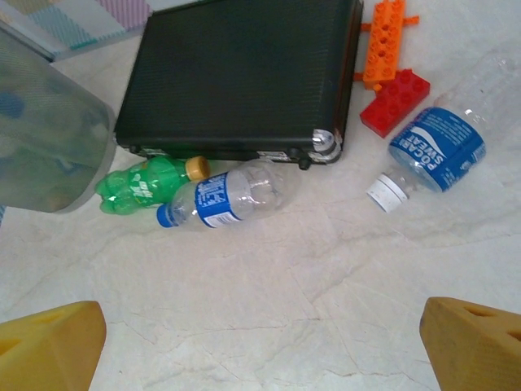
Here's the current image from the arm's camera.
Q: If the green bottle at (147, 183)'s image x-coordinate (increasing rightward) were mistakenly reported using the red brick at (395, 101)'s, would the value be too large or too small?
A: too large
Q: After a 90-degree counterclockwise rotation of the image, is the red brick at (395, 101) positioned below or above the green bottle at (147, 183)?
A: above
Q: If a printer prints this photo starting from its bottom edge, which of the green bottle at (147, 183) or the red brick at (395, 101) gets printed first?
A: the green bottle
